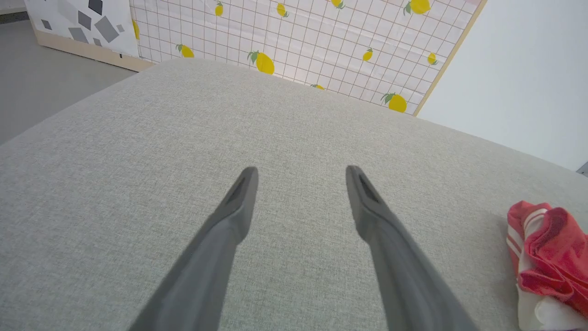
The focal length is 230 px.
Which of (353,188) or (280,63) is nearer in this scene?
(353,188)

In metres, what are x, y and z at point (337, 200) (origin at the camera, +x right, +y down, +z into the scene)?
(0.044, 0.043, 0.225)

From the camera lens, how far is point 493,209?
0.872ft

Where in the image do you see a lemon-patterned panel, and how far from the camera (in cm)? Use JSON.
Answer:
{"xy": [298, 42], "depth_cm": 84.7}

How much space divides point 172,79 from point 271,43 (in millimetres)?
615

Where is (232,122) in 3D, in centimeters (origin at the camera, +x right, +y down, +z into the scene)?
(-7.9, -4.5, 28.3)

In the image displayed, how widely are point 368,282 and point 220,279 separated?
0.493 ft

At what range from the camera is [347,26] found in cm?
79.5

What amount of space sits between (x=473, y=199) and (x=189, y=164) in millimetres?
334

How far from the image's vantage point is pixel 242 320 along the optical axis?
0.477 feet

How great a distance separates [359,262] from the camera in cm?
18.5

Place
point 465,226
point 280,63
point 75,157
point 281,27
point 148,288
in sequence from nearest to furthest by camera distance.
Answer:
1. point 148,288
2. point 75,157
3. point 465,226
4. point 281,27
5. point 280,63

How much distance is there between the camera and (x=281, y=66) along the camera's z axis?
3.000ft

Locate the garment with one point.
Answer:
[551,248]

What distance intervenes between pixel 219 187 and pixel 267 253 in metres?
0.07

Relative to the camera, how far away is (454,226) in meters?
0.23

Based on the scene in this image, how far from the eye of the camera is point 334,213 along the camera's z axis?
8.38 inches

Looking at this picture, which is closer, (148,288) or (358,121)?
(148,288)

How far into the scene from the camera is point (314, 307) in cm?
15.8
